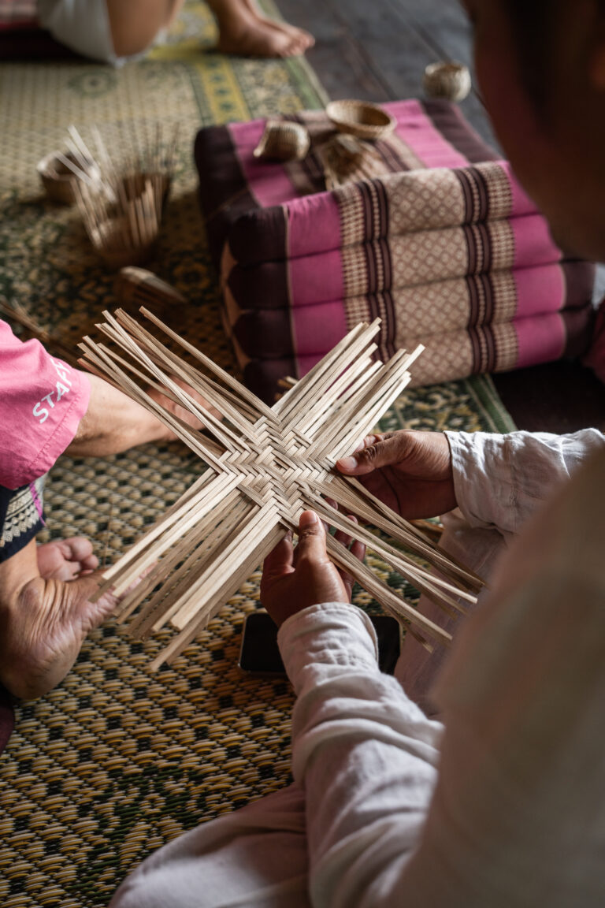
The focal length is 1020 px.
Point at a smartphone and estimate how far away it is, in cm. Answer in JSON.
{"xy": [270, 656], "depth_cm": 93.8}
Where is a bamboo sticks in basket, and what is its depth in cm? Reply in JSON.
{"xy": [262, 480], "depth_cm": 80.0}
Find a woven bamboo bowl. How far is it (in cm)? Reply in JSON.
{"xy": [361, 119], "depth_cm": 138.1}
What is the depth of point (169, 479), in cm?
110.9
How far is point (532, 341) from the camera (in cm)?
120.0
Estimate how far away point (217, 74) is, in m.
1.872
